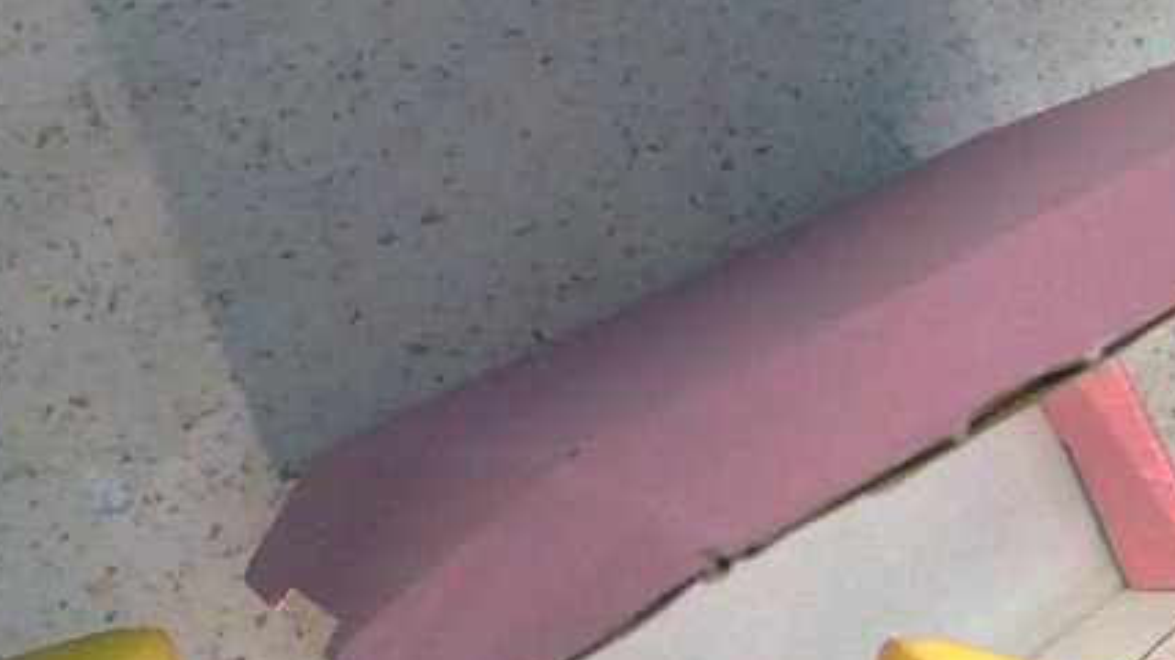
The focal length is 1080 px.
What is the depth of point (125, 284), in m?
0.229
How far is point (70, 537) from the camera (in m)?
0.215
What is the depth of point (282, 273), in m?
0.239
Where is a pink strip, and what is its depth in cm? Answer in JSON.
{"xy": [1148, 515], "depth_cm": 28.1}
